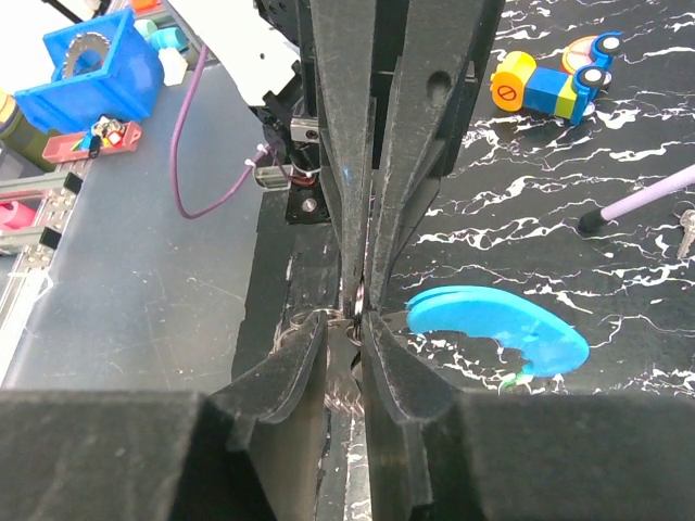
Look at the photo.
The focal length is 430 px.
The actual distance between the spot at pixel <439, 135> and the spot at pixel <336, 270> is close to 384 mm.
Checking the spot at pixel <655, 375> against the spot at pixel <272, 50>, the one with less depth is the spot at pixel <655, 375>.
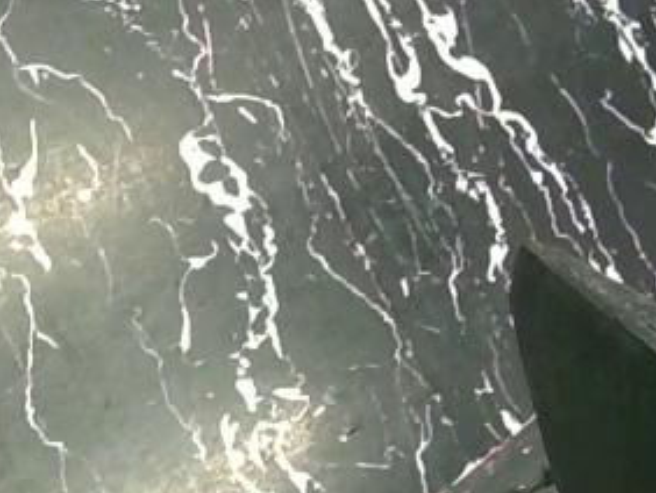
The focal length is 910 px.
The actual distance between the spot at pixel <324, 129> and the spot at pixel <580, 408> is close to 340 mm.
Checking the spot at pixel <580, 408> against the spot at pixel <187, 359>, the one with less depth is the spot at pixel <580, 408>.
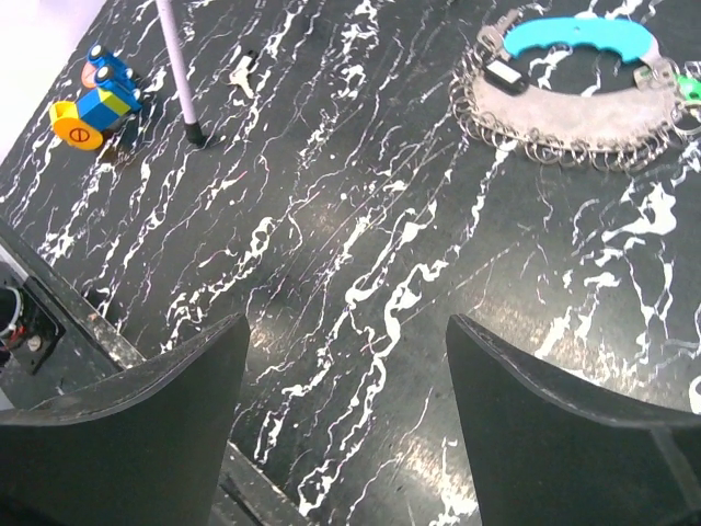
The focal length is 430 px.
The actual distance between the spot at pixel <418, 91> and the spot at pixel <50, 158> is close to 564 mm.
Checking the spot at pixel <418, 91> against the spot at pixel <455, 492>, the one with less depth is the spot at pixel <455, 492>.
